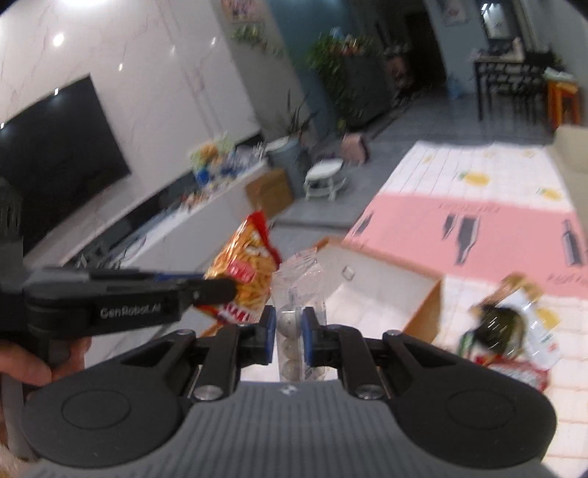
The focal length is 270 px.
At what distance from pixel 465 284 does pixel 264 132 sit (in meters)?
2.140

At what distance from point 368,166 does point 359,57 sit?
1870mm

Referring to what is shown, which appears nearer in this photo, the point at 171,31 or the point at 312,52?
the point at 171,31

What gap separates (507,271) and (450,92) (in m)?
4.770

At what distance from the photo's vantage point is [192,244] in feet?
5.204

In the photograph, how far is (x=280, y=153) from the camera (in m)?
1.809

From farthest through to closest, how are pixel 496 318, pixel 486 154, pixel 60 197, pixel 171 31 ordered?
1. pixel 171 31
2. pixel 60 197
3. pixel 486 154
4. pixel 496 318

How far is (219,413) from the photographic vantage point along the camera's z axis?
4.8cm

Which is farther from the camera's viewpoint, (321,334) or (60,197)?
(60,197)

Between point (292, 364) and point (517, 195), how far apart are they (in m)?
0.752

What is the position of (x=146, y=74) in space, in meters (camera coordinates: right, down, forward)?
(-0.939, -1.139, 1.364)

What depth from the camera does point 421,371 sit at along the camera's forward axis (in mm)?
61

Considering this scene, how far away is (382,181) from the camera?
5.846ft

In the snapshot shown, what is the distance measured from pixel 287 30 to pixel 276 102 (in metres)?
0.925

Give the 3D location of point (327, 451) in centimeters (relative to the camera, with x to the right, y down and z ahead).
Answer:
(0.7, 3.6, 3.9)

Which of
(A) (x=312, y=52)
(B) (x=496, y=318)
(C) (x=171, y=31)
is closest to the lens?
(B) (x=496, y=318)

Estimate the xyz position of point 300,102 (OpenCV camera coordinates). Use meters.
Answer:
(0.107, -1.469, 2.497)

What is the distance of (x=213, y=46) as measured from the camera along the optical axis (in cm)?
166.5

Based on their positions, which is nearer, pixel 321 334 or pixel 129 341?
pixel 321 334

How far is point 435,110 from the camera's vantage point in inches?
121.50

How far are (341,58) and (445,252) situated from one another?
9.593 feet

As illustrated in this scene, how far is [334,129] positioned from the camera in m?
2.990

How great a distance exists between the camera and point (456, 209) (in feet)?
1.927
